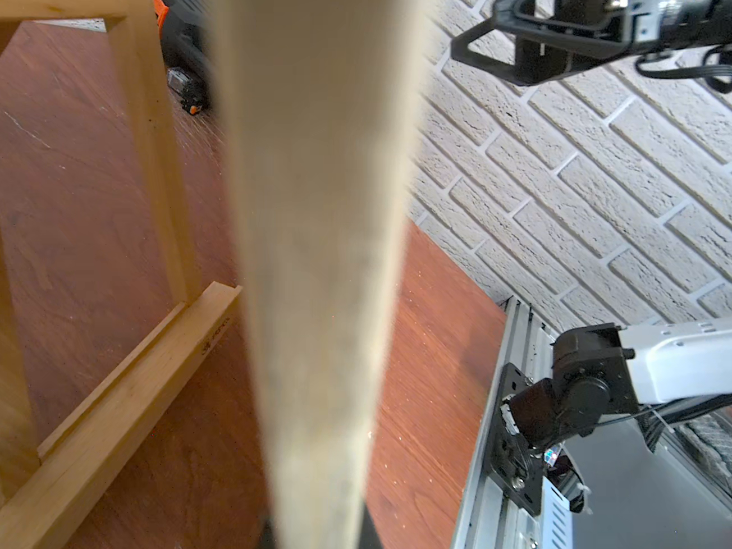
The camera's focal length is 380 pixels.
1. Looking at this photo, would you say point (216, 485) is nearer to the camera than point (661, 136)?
yes
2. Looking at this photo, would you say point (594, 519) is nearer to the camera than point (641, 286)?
yes
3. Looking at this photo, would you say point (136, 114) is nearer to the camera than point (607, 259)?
yes
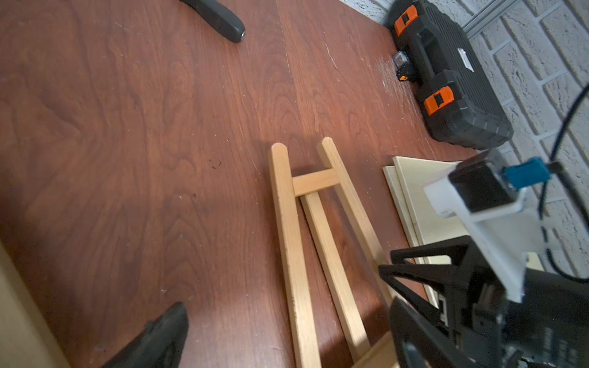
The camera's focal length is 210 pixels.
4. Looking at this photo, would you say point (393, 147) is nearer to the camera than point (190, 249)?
no
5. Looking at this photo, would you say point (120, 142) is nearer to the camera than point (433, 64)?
yes
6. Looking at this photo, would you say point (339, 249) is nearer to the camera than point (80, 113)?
no
